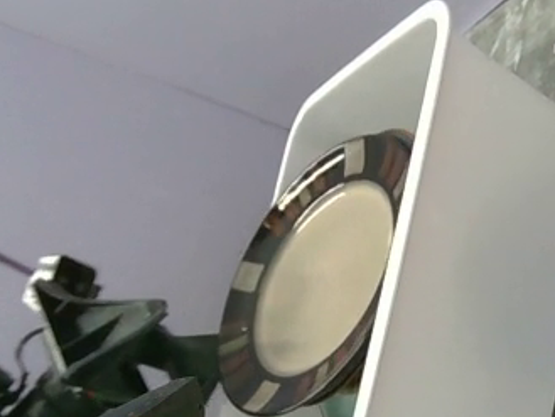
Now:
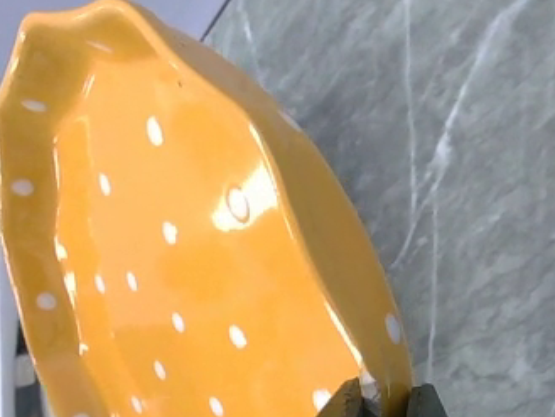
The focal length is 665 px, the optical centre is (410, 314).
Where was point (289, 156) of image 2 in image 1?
moved
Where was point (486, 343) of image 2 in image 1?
out of view
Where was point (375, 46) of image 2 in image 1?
out of view
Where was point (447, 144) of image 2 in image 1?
out of view
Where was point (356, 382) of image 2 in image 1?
moved
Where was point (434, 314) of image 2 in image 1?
out of view
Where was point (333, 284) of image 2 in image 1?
out of view
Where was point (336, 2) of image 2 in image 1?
out of view
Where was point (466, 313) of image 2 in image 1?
out of view
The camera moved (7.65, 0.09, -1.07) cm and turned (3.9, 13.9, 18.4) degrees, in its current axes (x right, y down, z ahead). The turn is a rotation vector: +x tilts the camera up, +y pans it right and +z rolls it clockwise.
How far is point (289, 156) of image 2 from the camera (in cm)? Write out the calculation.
Same point in image 1: it moved, so can't triangulate
Depth by eye ≈ 13.7 cm
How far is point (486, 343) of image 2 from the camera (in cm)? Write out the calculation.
Same point in image 1: out of view, so can't triangulate
Depth by eye ≈ 36.7 cm
